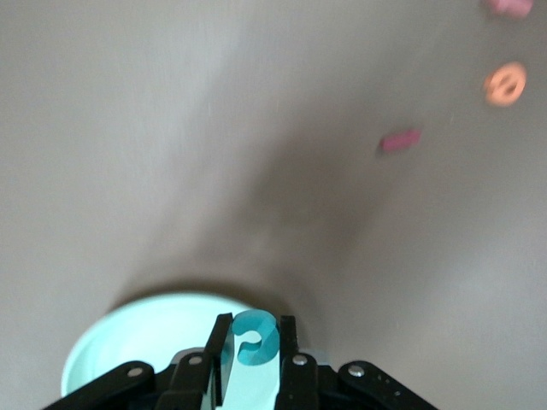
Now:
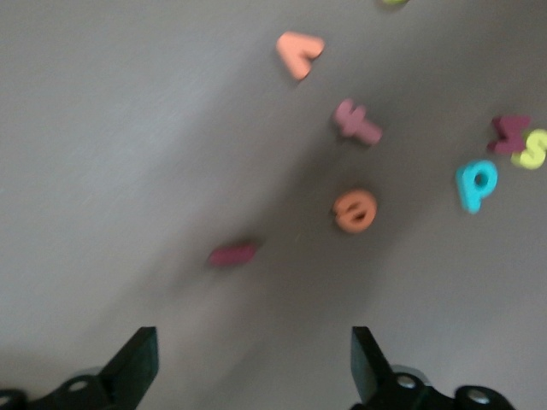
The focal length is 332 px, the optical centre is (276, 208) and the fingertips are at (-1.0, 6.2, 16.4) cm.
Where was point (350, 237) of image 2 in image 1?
[502, 111]
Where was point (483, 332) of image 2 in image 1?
out of view
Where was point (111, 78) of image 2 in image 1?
out of view
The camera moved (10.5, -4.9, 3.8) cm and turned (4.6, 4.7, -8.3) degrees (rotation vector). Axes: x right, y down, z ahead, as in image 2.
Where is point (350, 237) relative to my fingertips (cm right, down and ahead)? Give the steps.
Same point in image 1: (502, 111)
Lens distortion: small
Corrected for the turn = (502, 111) rotated by (-4.6, -4.7, 8.3) degrees = (470, 173)
Disparity in x = 470 − 350 = 120 px
Pixels from centre = 470 − 276 = 194 px
Depth = (focal length × move right − pixels from centre × move ahead) ÷ disparity = (332 × 10.5 − 194 × 3.8) ÷ 120 = (3486 − 737.2) ÷ 120 = 2748.8 ÷ 120 = 22.9 cm
Right of the camera = (x − centre x) × depth ÷ focal length = (350 − 276) × 22.9 ÷ 332 = 5.1 cm
Down from the camera = (y − centre y) × depth ÷ focal length = (237 − 208) × 22.9 ÷ 332 = 2.0 cm
Offset = (right, down, depth) − fingertips = (5.1, 2.0, 22.9) − (-1.0, 6.2, 16.4) = (6.1, -4.2, 6.5) cm
Between the fingers? no
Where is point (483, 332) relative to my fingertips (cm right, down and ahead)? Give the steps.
Same point in image 1: out of view, so can't triangulate
Depth ≈ 25.8 cm
Right of the camera ≈ 16.3 cm
Down from the camera ≈ 9.8 cm
Offset = (right, down, depth) − fingertips = (16.3, 9.8, 25.8) − (-1.0, 6.2, 16.4) = (17.3, 3.6, 9.4) cm
Between the fingers? no
